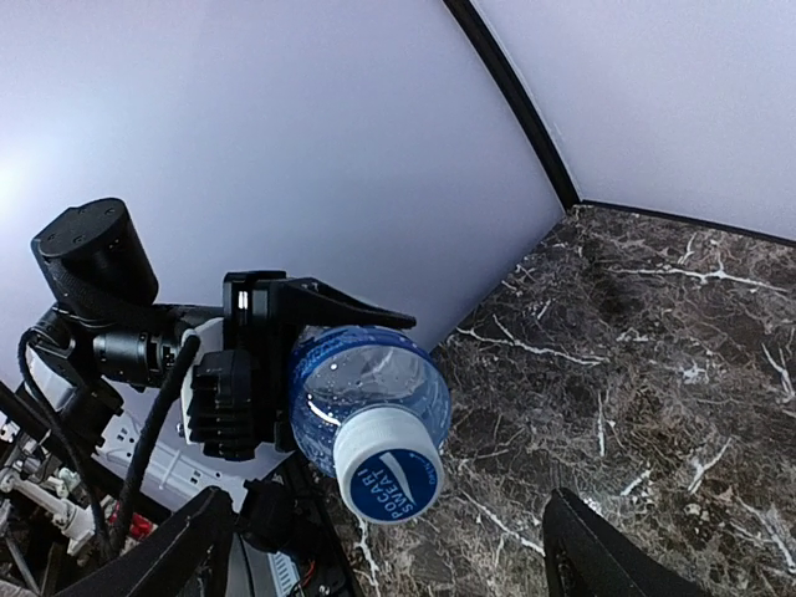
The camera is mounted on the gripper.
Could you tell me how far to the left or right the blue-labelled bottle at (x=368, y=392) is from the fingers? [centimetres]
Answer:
left: 0.7
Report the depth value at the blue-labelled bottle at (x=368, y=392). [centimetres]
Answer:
15.0
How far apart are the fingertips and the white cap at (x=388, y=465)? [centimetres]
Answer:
1.7
